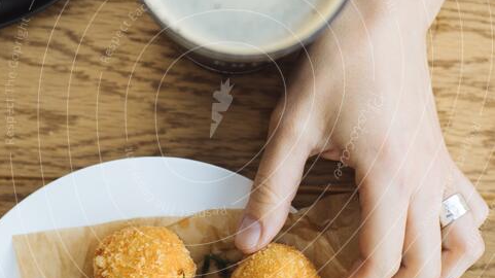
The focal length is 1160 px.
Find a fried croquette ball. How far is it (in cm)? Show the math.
Position in the image: (143, 271)
Endpoints: (94, 269), (193, 274)
Apparent size = sqrt((193 - 94)^2 + (274 - 269)^2) = 99 px
Real size ≈ 4.6 cm
Depth = focal length * real size / apparent size = 1160 * 4.6 / 99 = 53.9 cm
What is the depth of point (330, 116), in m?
0.54
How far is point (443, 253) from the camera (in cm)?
56.2
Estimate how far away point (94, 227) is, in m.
0.55
